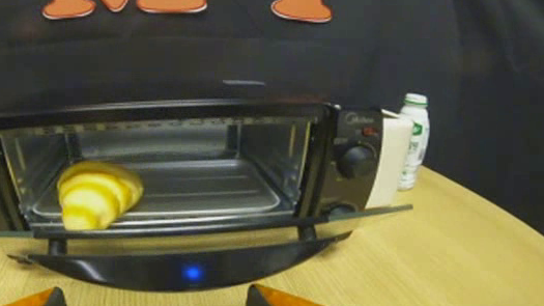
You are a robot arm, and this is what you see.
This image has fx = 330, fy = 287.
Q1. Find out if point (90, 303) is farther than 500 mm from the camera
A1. no

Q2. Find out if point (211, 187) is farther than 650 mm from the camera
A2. no

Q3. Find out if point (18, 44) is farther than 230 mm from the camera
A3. yes

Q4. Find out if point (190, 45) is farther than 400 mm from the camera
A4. yes

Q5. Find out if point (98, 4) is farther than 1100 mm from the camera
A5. no

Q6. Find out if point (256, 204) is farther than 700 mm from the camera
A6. no

